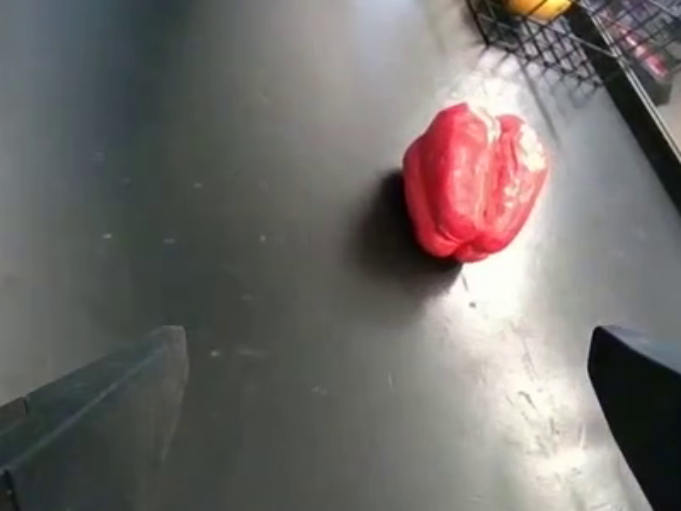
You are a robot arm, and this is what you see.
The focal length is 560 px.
> i need the depth for the red pepper
Roughly 26.7cm.
> How wide must the gripper open to fit around the red pepper?
The red pepper: about 7.1cm.
